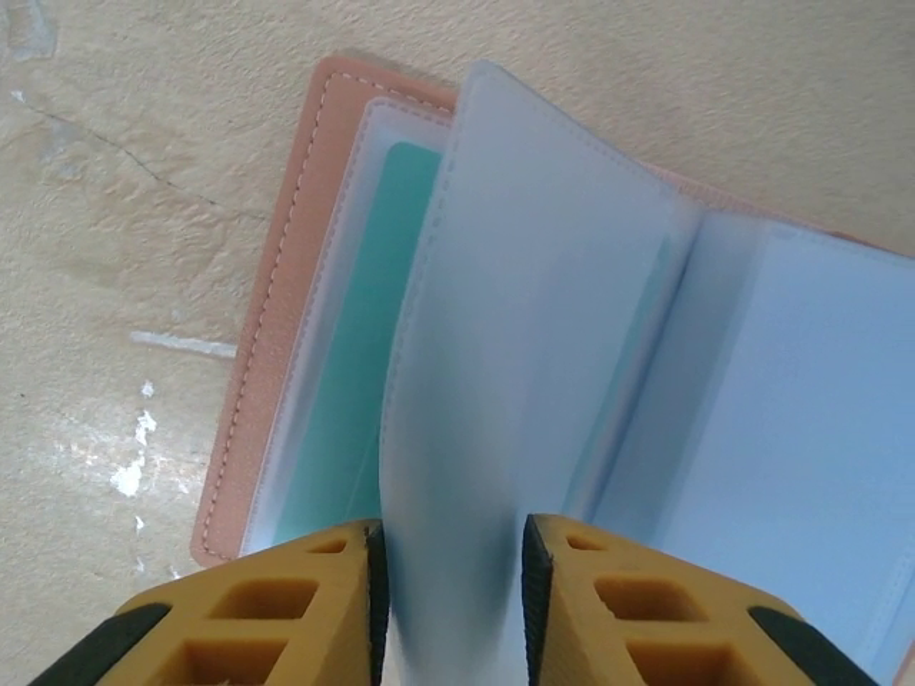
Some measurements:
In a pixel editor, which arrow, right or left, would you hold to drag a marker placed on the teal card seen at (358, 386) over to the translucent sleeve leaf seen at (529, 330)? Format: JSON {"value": "right"}
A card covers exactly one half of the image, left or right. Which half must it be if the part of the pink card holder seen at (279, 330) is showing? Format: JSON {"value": "right"}
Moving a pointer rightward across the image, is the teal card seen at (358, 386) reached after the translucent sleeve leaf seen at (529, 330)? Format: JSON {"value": "no"}
